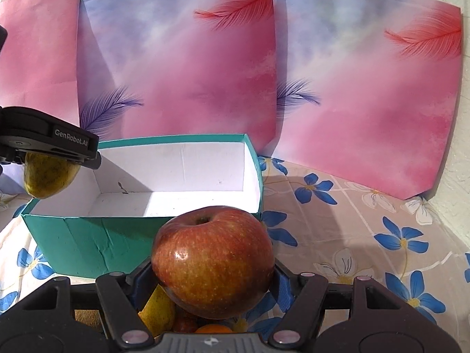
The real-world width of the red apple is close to 0.053 metres.
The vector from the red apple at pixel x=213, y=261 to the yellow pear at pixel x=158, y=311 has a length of 0.160 metres.
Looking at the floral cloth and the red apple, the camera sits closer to the red apple.
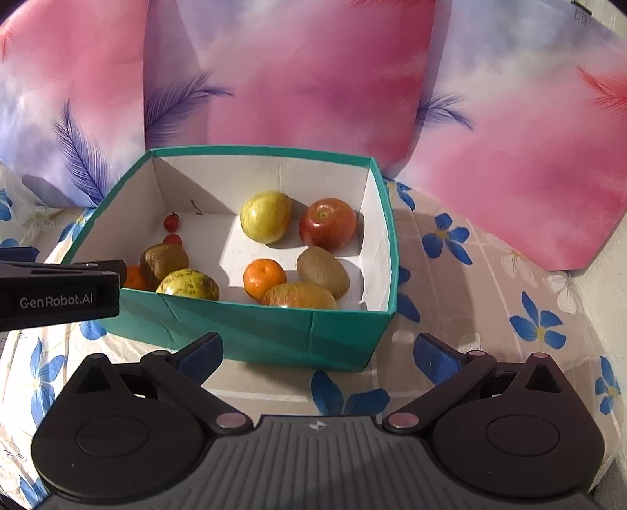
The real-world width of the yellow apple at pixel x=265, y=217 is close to 0.060 metres.
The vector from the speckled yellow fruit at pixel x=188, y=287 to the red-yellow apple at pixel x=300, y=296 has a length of 0.102 metres.
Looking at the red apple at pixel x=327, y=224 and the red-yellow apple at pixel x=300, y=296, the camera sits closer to the red-yellow apple.
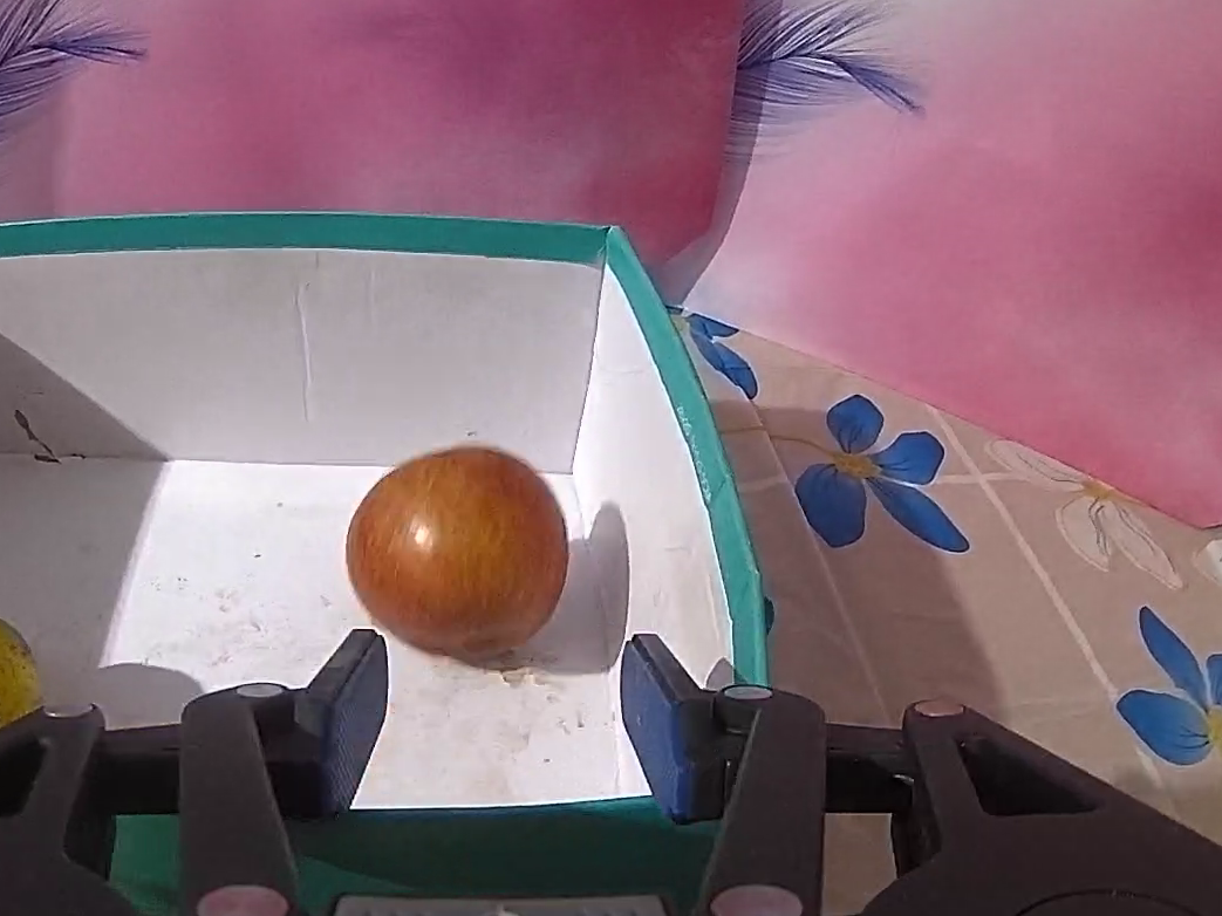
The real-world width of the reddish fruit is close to 0.066 metres.
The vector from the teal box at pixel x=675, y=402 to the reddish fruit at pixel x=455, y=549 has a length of 0.072 metres.
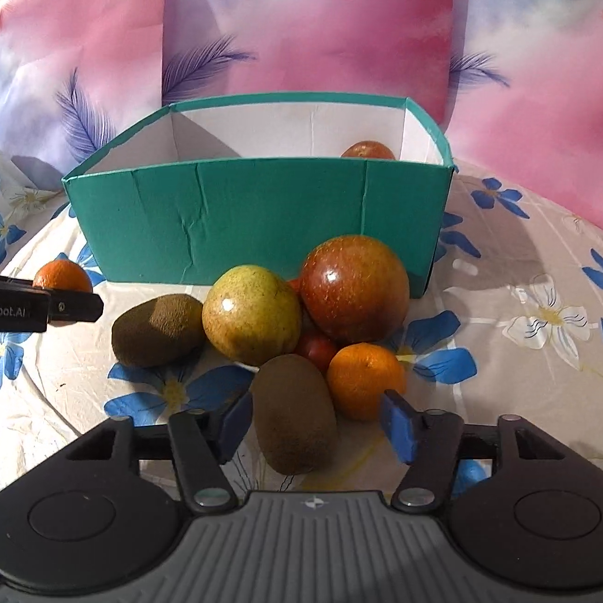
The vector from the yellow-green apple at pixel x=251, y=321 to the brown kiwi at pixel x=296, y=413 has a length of 0.057 metres.
